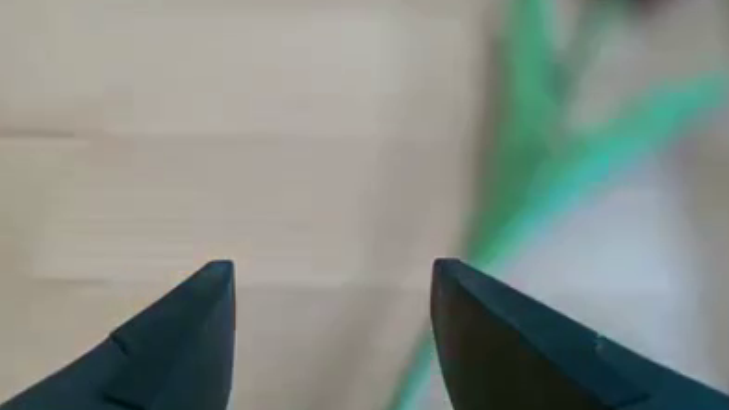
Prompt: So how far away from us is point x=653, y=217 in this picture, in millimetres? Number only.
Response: 222

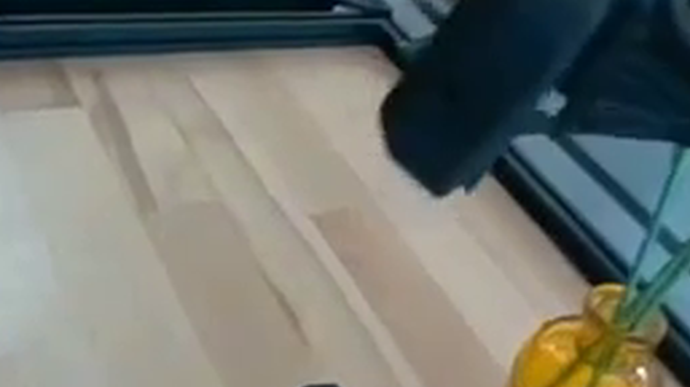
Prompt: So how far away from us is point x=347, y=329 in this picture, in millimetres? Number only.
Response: 481

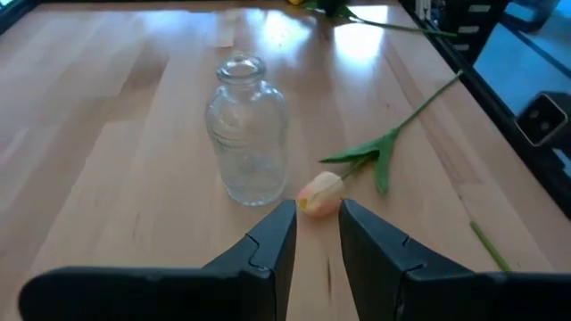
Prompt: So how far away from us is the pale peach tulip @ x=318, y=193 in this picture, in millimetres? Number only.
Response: 256

